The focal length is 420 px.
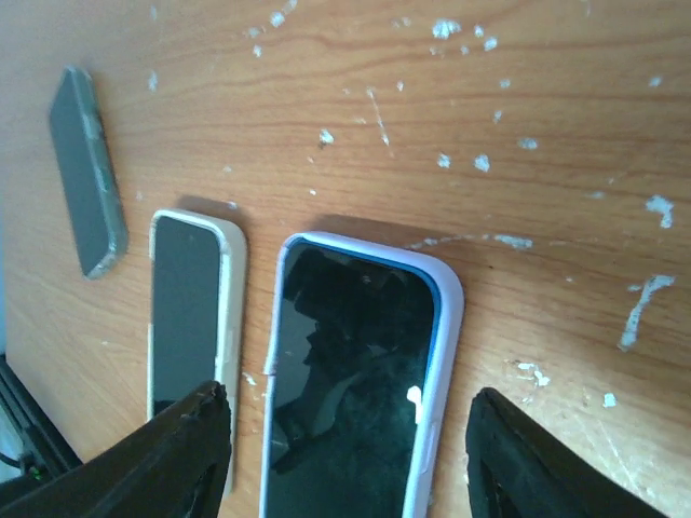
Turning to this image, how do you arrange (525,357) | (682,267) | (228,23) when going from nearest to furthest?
(682,267)
(525,357)
(228,23)

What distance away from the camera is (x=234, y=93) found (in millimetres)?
198

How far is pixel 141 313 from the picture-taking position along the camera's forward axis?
0.283 m

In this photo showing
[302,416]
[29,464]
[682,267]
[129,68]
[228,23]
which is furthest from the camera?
[29,464]

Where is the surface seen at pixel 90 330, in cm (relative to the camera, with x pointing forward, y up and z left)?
(35.2, -6.2, 21.5)

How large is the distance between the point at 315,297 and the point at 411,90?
79 millimetres

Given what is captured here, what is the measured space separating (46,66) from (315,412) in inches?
16.01

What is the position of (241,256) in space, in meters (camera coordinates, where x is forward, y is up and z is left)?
(0.194, 0.000, 0.048)

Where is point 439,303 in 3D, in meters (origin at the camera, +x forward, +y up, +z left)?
(0.122, -0.013, -0.027)

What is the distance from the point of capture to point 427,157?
135 mm

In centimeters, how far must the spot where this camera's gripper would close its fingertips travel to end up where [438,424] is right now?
4.9

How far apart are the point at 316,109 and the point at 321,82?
0.010 m

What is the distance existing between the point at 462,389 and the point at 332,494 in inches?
2.66

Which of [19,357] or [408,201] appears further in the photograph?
[19,357]

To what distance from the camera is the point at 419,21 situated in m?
0.133

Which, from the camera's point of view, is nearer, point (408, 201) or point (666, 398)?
point (666, 398)

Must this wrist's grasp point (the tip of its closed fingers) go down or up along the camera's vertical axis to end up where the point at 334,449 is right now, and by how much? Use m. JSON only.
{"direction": "down", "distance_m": 0.038}

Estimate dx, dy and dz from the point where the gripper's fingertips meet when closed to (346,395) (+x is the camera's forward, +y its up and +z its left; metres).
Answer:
(0.053, -0.016, 0.001)

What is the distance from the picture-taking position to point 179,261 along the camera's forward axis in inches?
8.55

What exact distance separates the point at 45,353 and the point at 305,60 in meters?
0.451

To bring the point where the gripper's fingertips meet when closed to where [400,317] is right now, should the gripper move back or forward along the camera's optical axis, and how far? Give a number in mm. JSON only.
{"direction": "forward", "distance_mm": 36}

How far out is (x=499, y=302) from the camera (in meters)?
0.123

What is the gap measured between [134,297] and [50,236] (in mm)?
189

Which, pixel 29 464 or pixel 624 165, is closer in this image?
pixel 624 165

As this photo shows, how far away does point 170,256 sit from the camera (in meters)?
0.224

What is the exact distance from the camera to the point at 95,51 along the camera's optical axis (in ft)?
0.993

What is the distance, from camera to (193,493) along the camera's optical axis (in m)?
0.079
